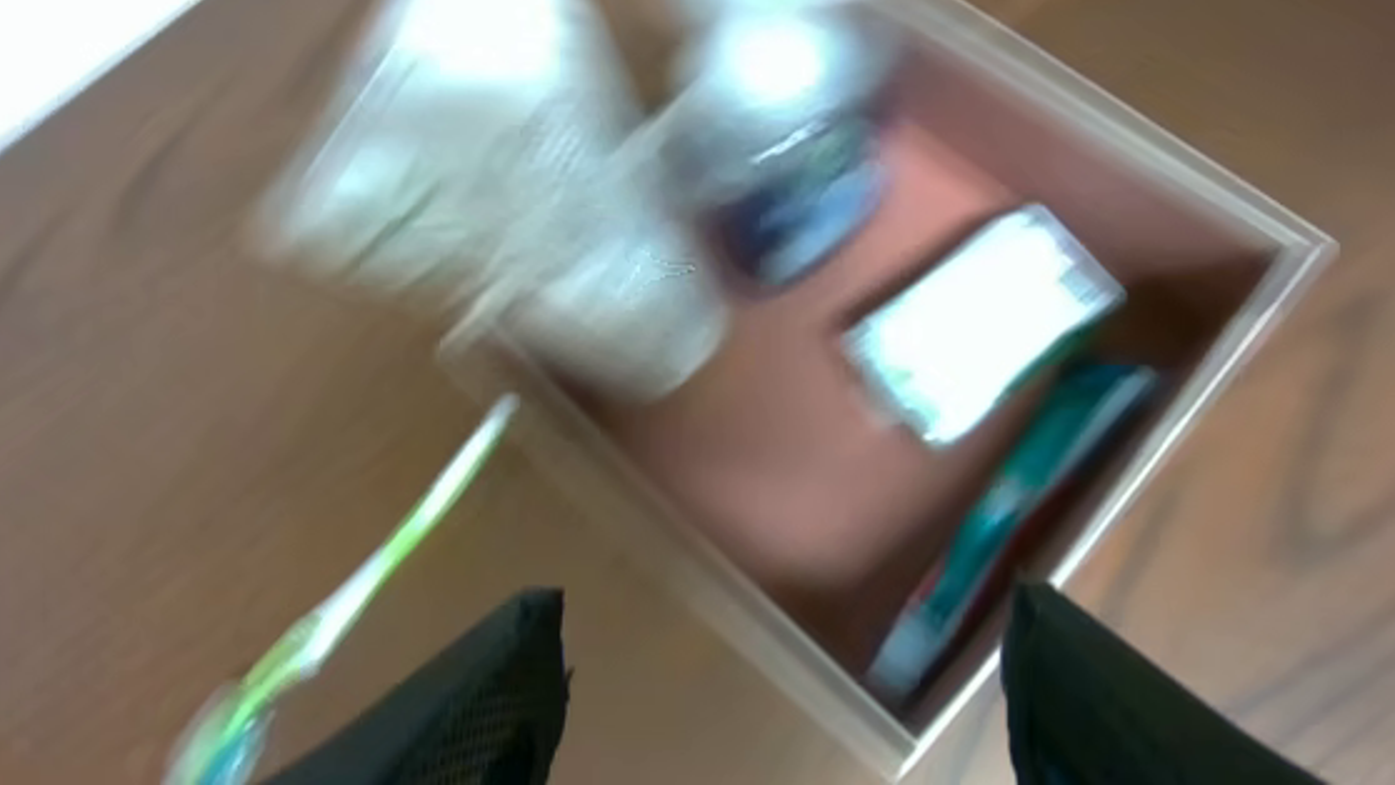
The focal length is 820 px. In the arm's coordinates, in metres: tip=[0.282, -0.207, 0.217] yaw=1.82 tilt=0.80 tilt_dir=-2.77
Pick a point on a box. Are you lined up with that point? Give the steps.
Box: pixel (786, 506)
Spot straight below the gripper: (834, 624)
Offset right in the picture ≈ -0.018 m
Offset up in the picture ≈ 0.045 m
Picture right, in the arm's axes = (cos(yaw), sin(yaw)) = (cos(1.82), sin(1.82)) = (-0.247, 0.969)
Picture up, in the arm's axes = (-sin(yaw), cos(yaw)) = (-0.969, -0.247)
Move = offset right × picture right + offset up × picture up = -0.018 × (-0.247, 0.969) + 0.045 × (-0.969, -0.247) = (-0.039, -0.029) m
Target = tip + move = (0.282, -0.207) + (-0.039, -0.029) = (0.243, -0.236) m
Distance to move = √((-0.039)² + (-0.029)²) = 0.049 m
Lined up (within 0.02 m)? 0.049 ≥ 0.02, so no
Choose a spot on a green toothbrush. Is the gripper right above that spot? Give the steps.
Green toothbrush: pixel (218, 751)
Spot straight below the gripper: (834, 624)
Offset right in the picture ≈ -0.248 m
Offset up in the picture ≈ -0.051 m
Picture right, in the arm's axes = (cos(yaw), sin(yaw)) = (cos(1.82), sin(1.82)) = (-0.247, 0.969)
Picture up, in the arm's axes = (-sin(yaw), cos(yaw)) = (-0.969, -0.247)
Move = offset right × picture right + offset up × picture up = -0.248 × (-0.247, 0.969) + (-0.051) × (-0.969, -0.247) = (0.111, -0.228) m
Target = tip + move = (0.282, -0.207) + (0.111, -0.228) = (0.393, -0.435) m
Distance to move = √(0.111² + (-0.228)²) = 0.254 m
Lined up (within 0.02 m)? 0.254 ≥ 0.02, so no
